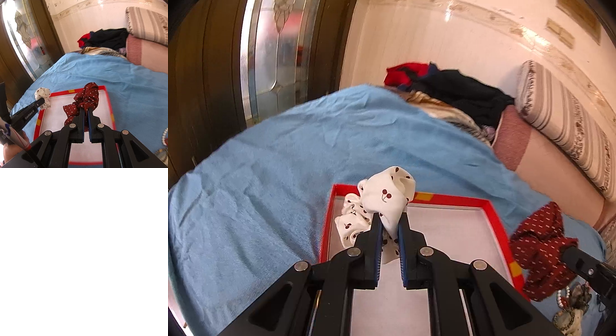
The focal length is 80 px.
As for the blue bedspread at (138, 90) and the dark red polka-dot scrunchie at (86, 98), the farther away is the blue bedspread.
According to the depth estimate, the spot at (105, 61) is 46.8 centimeters from the camera.
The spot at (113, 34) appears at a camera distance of 51.9 centimeters.
